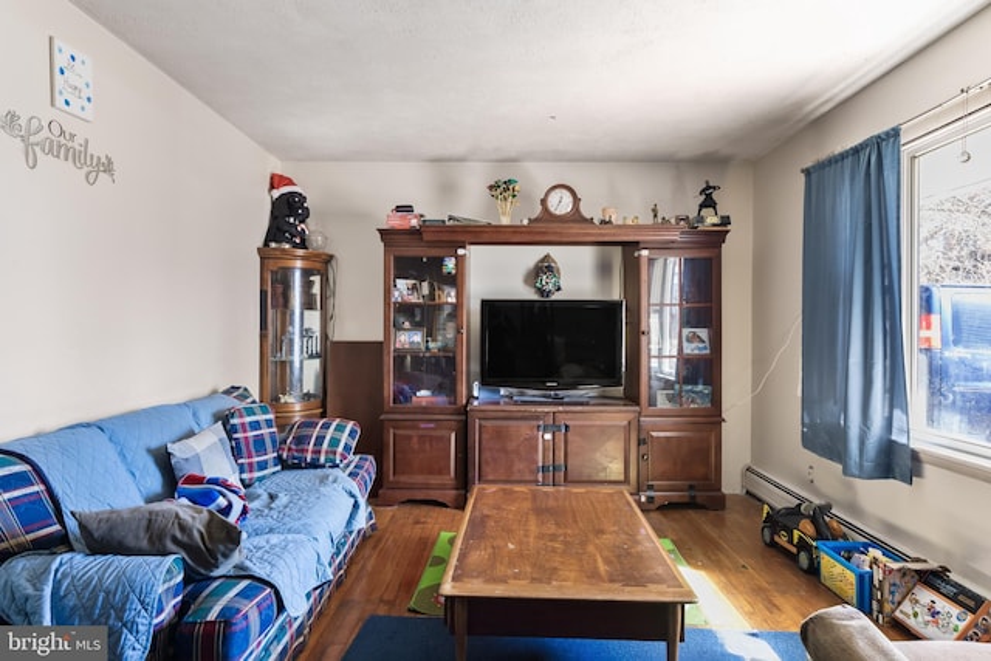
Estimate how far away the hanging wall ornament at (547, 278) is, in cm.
378.5
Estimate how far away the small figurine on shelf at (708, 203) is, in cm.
356.8
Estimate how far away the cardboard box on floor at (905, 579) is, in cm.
211.5
